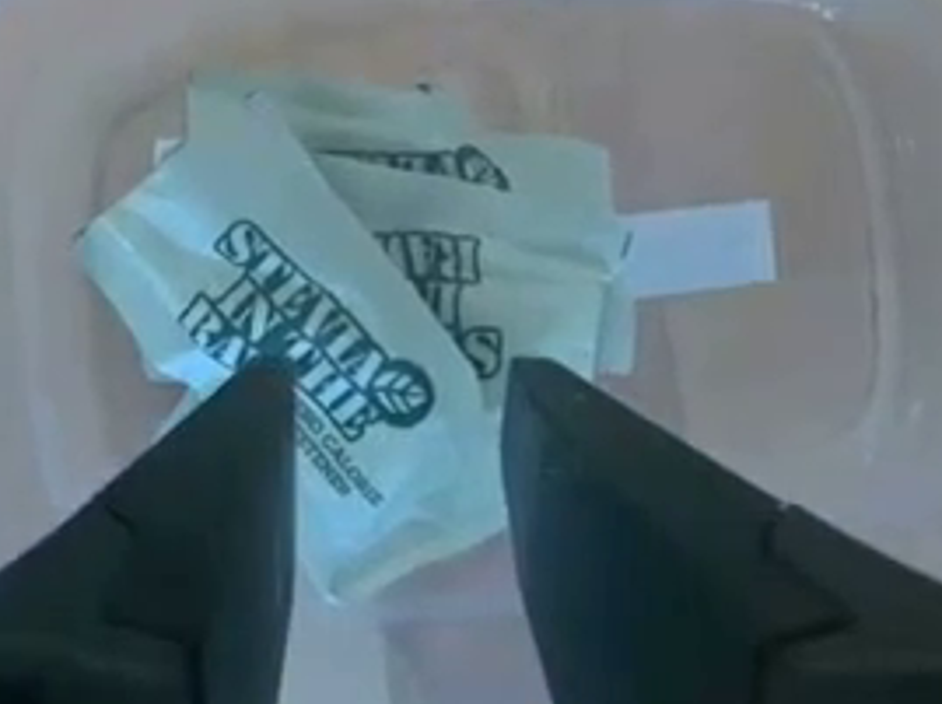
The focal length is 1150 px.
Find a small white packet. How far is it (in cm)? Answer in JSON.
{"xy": [243, 274], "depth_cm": 14.3}
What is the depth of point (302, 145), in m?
0.15
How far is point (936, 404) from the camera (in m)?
0.17
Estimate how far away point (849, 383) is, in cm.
16.5
